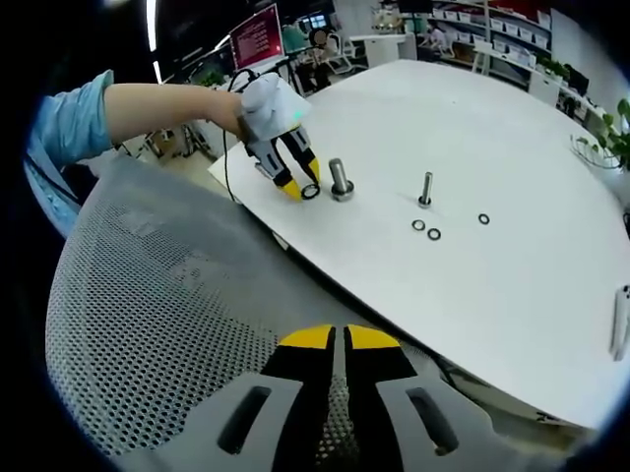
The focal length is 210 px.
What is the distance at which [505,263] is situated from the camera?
20.1 centimetres

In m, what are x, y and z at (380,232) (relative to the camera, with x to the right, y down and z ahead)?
(0.068, -0.003, 0.276)

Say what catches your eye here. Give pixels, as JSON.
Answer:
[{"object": "mesh chair", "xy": [167, 324]}]

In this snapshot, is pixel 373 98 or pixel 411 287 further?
pixel 373 98

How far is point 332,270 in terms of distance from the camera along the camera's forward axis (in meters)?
0.262

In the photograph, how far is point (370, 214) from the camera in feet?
0.969

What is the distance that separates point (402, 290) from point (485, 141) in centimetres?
39.4

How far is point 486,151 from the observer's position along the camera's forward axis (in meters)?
0.313

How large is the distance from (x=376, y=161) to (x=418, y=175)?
0.273ft

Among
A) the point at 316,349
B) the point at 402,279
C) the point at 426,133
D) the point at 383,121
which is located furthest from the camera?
the point at 383,121

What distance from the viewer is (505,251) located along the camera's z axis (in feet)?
0.687

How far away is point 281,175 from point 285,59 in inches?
22.60

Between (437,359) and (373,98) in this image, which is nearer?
(437,359)

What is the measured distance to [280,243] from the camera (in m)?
0.329

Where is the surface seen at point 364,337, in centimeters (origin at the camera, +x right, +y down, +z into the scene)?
(1.8, 5.3, 9.6)

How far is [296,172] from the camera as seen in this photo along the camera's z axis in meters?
0.396

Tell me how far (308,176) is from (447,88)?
640mm

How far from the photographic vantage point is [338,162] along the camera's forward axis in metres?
0.275
